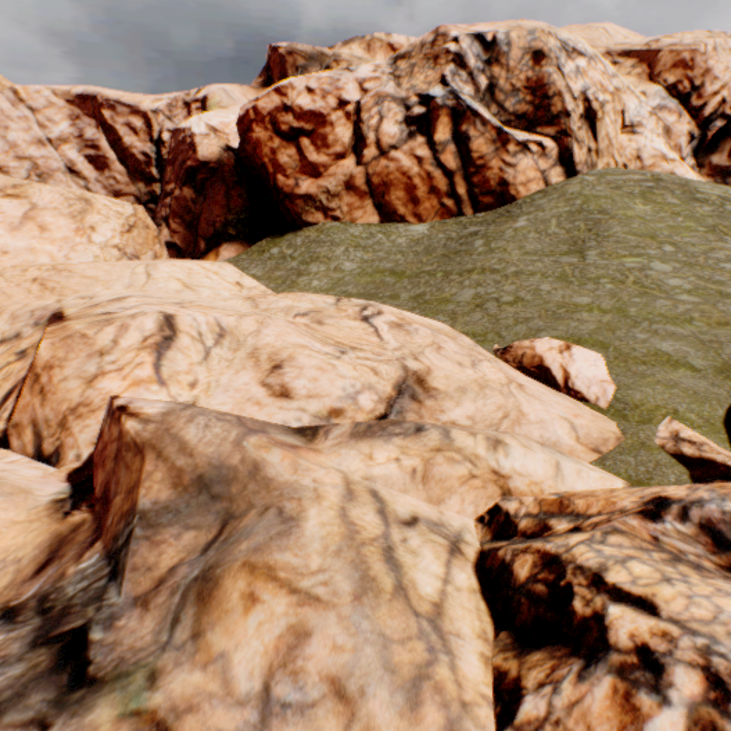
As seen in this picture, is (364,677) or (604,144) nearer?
(364,677)

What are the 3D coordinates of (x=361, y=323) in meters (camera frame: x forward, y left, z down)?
(13.51, 0.10, -1.29)

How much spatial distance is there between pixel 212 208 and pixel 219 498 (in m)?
37.3

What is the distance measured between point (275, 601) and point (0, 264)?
1009 inches

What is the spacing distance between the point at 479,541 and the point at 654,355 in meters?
10.2

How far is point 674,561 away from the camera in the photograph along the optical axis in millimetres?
4737

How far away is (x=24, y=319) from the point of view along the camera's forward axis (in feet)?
45.7

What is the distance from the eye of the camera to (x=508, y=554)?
5.52m

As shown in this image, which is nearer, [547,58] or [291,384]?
[291,384]

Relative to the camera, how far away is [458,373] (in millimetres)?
11495

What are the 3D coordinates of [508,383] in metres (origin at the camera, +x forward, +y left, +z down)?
(11.55, -3.78, 0.46)

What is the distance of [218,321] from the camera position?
35.8 ft

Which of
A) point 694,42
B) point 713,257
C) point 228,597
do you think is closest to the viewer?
point 228,597

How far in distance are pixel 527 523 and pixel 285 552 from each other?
3.54m

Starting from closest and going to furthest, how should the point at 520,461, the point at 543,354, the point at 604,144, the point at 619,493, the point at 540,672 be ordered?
the point at 540,672 < the point at 619,493 < the point at 520,461 < the point at 543,354 < the point at 604,144

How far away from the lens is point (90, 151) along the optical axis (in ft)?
166

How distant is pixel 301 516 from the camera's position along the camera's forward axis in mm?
5702

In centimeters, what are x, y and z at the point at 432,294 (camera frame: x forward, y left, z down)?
(2161, -332, -351)

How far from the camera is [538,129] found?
109 feet

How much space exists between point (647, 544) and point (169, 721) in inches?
196

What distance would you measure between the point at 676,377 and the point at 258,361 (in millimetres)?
11456

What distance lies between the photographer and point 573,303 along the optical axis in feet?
57.4

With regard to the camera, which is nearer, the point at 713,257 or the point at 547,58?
the point at 713,257
